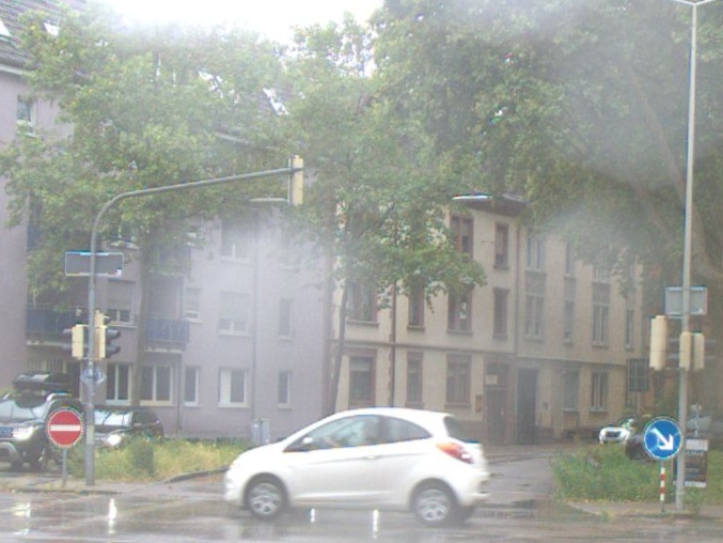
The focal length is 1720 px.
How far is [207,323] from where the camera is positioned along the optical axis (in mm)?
66721

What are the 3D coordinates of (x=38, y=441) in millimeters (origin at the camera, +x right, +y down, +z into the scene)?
(-5547, 2812, 29955)

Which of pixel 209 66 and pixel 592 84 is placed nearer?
pixel 592 84

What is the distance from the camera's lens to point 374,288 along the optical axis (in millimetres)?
63973

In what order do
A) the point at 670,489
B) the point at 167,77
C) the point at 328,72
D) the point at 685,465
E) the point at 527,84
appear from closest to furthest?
the point at 685,465, the point at 670,489, the point at 527,84, the point at 167,77, the point at 328,72

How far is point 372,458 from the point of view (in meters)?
22.7

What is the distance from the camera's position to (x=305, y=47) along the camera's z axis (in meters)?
66.6

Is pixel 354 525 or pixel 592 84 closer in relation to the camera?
pixel 354 525

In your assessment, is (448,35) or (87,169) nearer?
(448,35)

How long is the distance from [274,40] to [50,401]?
30.8m

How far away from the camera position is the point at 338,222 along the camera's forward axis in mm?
65538

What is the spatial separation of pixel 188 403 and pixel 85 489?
1417 inches

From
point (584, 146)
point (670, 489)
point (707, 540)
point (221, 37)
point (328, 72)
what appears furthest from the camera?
point (328, 72)

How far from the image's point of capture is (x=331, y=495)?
22.8 m

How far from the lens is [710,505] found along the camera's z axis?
27232 millimetres

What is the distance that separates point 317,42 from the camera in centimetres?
6465

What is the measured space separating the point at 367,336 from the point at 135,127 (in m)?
22.6

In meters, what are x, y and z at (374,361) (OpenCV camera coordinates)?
(0.59, 3.81, 76.04)

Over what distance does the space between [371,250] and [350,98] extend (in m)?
5.31

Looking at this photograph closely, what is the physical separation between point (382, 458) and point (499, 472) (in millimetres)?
1546

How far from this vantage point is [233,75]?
5569 cm

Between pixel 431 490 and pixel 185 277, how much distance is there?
43.7 metres

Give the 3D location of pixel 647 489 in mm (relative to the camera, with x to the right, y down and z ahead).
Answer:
(5379, 3879, 31973)
